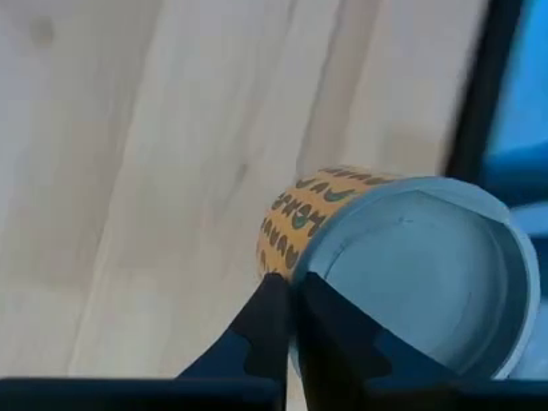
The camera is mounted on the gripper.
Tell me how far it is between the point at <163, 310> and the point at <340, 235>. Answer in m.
0.14 m
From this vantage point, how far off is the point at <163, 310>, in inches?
9 in
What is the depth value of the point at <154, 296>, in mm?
229 mm
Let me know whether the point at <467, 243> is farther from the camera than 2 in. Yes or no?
Yes
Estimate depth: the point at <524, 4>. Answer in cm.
28 cm
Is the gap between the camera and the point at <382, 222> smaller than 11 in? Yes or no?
Yes
